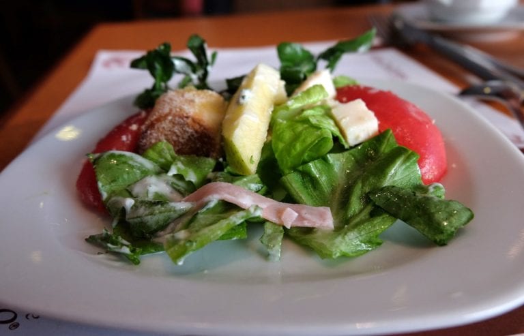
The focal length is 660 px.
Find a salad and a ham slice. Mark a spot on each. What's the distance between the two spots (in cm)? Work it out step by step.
Salad: at (267, 160), depth: about 31.1 cm
Ham slice: at (265, 204), depth: about 27.9 cm
Difference across the image: about 1.9 cm
Depth difference = 31.1 - 27.9 = 3.2 cm
Total distance = sqrt(difference across the image^2 + depth difference^2) = sqrt(1.9^2 + 3.2^2) = 3.7 cm
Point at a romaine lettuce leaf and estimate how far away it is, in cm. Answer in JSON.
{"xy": [352, 194], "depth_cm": 28.5}
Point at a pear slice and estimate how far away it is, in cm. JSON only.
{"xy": [250, 117], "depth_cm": 30.7}
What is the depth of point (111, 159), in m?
0.300
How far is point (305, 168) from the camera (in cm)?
29.2
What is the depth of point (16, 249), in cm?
26.0
